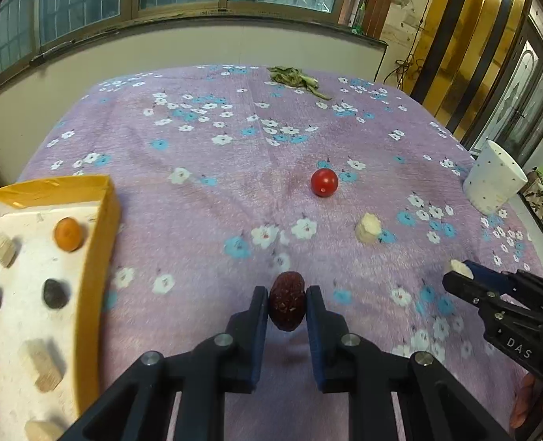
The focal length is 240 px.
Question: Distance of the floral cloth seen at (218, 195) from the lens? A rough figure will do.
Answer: roughly 24 cm

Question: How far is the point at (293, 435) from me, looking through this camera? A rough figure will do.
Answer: roughly 12 cm

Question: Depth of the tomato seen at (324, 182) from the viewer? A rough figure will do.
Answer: roughly 24 cm

